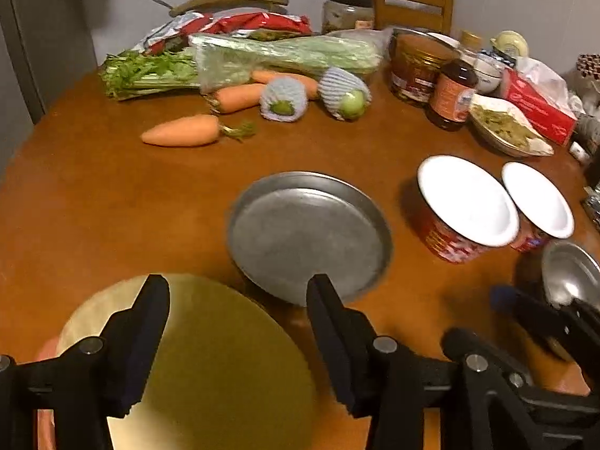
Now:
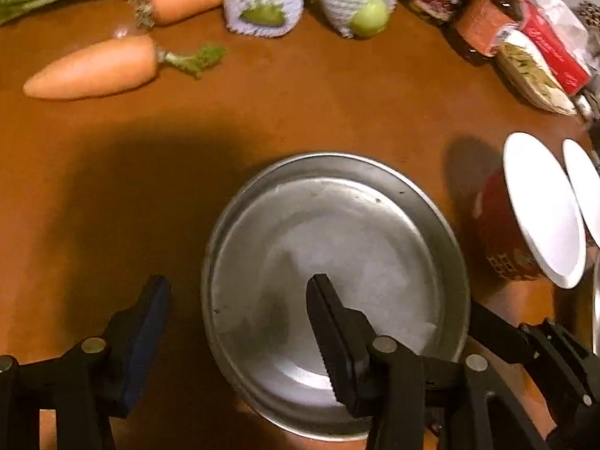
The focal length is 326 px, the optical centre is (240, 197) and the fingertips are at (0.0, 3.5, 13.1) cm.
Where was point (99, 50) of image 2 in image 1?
[185, 121]
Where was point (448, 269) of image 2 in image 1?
[386, 239]
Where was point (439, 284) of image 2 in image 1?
[381, 250]
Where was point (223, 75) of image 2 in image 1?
[257, 141]
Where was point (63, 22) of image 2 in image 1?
[161, 104]
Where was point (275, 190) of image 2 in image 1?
[274, 194]
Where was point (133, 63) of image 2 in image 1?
[205, 130]
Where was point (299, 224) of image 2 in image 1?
[288, 213]
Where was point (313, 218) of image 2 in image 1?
[297, 210]
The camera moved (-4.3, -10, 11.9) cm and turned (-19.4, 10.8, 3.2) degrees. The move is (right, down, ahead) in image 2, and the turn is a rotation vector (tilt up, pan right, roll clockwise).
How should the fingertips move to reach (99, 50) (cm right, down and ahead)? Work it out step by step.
Match in image 1: (185, 121)
Lens distortion: too large to triangulate
Depth ≈ 16.0 cm
Right of the camera ≈ -8.1 cm
Down from the camera ≈ -8.5 cm
Offset = (right, down, depth) - fingertips = (-8.1, -8.5, 16.0) - (0.0, 3.5, 13.1) = (-8.1, -12.0, 2.9) cm
Between the fingers? no
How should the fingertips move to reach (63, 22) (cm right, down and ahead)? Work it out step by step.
Match in image 1: (161, 104)
Lens distortion: too large to triangulate
Depth ≈ 20.9 cm
Right of the camera ≈ -14.5 cm
Down from the camera ≈ -14.3 cm
Offset = (right, down, depth) - fingertips = (-14.5, -14.3, 20.9) - (0.0, 3.5, 13.1) = (-14.5, -17.8, 7.8) cm
Between the fingers? no
